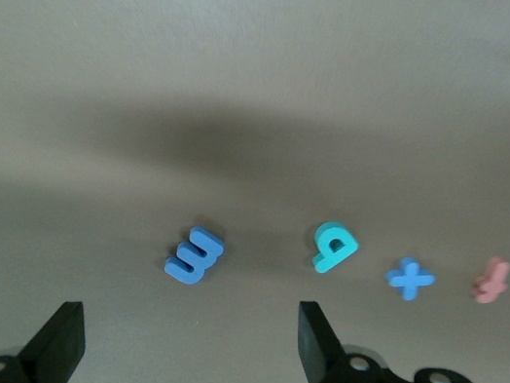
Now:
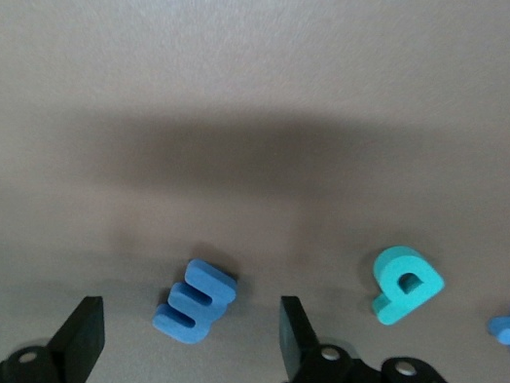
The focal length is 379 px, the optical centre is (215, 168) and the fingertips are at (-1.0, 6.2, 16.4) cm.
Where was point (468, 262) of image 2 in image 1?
[374, 233]
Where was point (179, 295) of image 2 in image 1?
[184, 250]
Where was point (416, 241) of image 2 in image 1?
[342, 218]
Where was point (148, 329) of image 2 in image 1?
[160, 274]
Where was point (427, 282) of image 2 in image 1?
[348, 245]
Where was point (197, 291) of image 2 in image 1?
[197, 247]
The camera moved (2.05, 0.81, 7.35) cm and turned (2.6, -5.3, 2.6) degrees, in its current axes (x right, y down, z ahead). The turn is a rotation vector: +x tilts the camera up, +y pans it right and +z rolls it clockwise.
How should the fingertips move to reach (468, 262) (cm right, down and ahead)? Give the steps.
Same point in image 1: (374, 233)
Lens distortion: small
Without the rotation = (374, 233) rotated by (-2.6, 5.3, -2.6) degrees = (422, 246)
Shift in x = 422 - 468 = -46 px
Pixels from centre = 422 - 215 = 207 px
Depth = (focal length * move right - pixels from centre * move ahead) / shift = (379 * 2.05 - 207 * 7.35) / (-46) = (776.95 - 1521.45) / (-46) = -744.5 / (-46) = 16.2 cm
Right of the camera ~ 11.0 cm
Down from the camera ~ 4.1 cm
Offset = (right, down, depth) - fingertips = (11.0, 4.1, 16.2) - (-1.0, 6.2, 16.4) = (12.0, -2.1, -0.2) cm
Would closing now pinch that exact spot? no
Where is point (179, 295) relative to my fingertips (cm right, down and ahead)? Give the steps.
Same point in image 1: (184, 250)
Lens distortion: small
Without the rotation = (184, 250) rotated by (-2.6, 5.3, -2.6) degrees = (223, 268)
Shift in x = 223 - 179 = 44 px
Pixels from centre = 223 - 215 = 8 px
Depth = (focal length * move right - pixels from centre * move ahead) / shift = (379 * 2.05 - 8 * 7.35) / 44 = (776.95 - 58.8) / 44 = 718.15 / 44 = 16.3 cm
Right of the camera = (x - centre x) * depth / focal length = (179 - 215) * 16.3 / 379 = -1.5 cm
Down from the camera = (y - centre y) * depth / focal length = (295 - 168) * 16.3 / 379 = 5.5 cm
Offset = (right, down, depth) - fingertips = (-1.5, 5.5, 16.3) - (-1.0, 6.2, 16.4) = (-0.5, -0.7, -0.1) cm
Would closing now pinch that exact spot? yes
